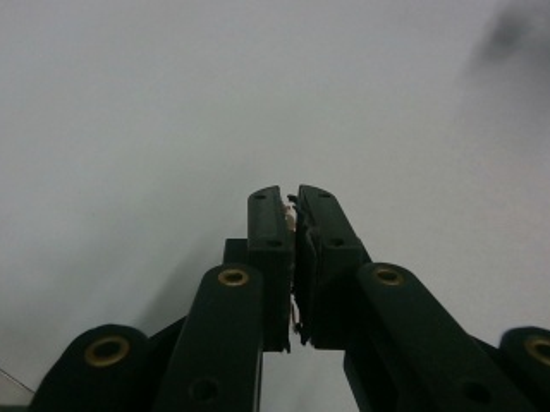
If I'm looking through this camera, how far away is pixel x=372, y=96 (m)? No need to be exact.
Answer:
0.21 m
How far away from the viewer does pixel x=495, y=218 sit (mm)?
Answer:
176 mm
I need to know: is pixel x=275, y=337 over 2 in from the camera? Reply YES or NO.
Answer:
YES
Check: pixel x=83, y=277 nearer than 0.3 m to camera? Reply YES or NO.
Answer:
YES
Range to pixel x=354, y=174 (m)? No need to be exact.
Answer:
0.18 m
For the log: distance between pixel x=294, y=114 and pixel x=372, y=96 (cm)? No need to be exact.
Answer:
5 cm
